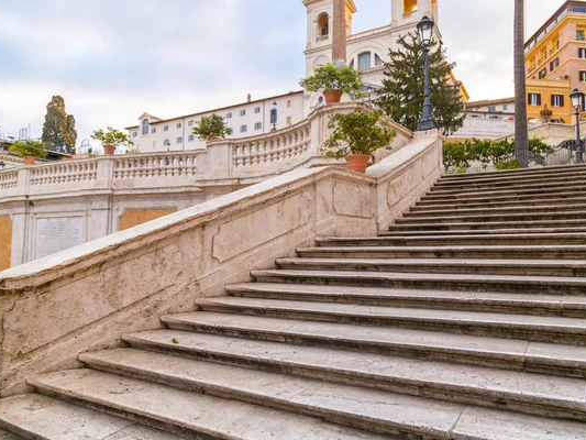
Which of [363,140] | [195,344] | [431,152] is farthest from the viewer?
[431,152]

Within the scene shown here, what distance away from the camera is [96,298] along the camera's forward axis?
3.60 meters

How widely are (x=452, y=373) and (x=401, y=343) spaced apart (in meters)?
0.42

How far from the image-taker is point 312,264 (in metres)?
5.00

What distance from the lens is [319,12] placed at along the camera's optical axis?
142ft

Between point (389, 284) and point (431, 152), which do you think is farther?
point (431, 152)

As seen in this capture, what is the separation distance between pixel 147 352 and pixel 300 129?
6.18 metres

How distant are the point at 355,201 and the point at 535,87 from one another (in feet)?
160

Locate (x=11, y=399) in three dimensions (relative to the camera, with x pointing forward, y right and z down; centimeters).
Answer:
(299, -207, 132)

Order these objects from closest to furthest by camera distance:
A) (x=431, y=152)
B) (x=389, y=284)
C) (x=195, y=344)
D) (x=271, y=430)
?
1. (x=271, y=430)
2. (x=195, y=344)
3. (x=389, y=284)
4. (x=431, y=152)

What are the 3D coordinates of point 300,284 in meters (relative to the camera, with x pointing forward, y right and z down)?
(4.62, 0.09, 0.73)

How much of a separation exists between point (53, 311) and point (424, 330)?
3.02 meters

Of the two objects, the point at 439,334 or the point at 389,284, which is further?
the point at 389,284

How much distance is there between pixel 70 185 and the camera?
12.6 meters

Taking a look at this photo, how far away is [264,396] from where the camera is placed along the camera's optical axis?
2553mm

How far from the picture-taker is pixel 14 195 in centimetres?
1408

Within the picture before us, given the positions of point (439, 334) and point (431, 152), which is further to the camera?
point (431, 152)

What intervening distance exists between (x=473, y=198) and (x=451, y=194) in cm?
78

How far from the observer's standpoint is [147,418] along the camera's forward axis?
2.54 meters

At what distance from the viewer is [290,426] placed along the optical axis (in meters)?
2.31

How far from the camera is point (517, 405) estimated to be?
2.24 metres

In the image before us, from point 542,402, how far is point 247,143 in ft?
27.7

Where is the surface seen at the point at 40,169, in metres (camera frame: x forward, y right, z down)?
(13.56, -8.41, -1.67)
